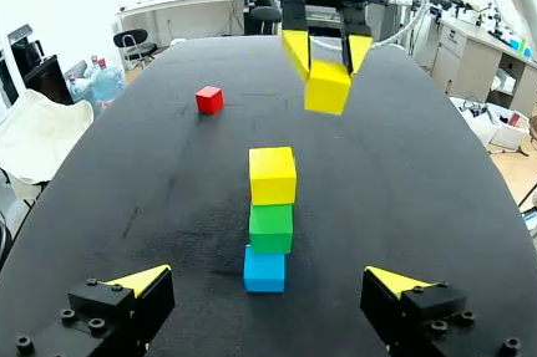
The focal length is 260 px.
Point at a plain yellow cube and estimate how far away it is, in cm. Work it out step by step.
Pixel: (272, 166)
Opposite edges: (272, 148), (272, 204)
Size in pixels = 204 − 148 = 56 px
True size ≈ 4.1 cm
Depth = focal length × true size ÷ size in pixels = 260 × 4.1 ÷ 56 = 19.0 cm
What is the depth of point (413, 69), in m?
0.539
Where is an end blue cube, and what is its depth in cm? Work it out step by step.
Pixel: (263, 269)
Opposite edges: (244, 268), (284, 268)
Size in pixels = 284 − 244 = 40 px
True size ≈ 3.0 cm
Depth = focal length × true size ÷ size in pixels = 260 × 3.0 ÷ 40 = 19.5 cm
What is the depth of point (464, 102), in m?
1.537
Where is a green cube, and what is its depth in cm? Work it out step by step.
Pixel: (269, 222)
Opposite edges: (270, 205), (270, 253)
Size in pixels = 253 − 205 = 48 px
True size ≈ 3.6 cm
Depth = focal length × true size ÷ size in pixels = 260 × 3.6 ÷ 48 = 19.5 cm
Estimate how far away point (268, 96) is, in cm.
42.5
